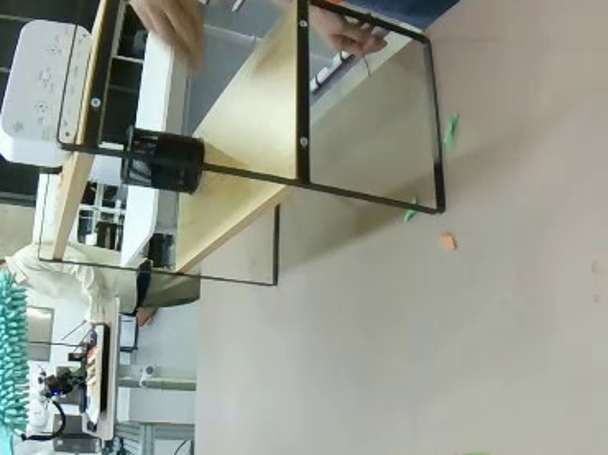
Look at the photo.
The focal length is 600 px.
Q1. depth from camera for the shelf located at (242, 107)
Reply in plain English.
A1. Along the camera's viewing axis, the shelf located at (242, 107) is 26.0 in out.

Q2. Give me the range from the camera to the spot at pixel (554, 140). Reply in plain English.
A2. The distance between the lens and the spot at pixel (554, 140) is 17.7 in.

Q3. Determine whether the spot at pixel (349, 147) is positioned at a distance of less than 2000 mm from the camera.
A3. yes

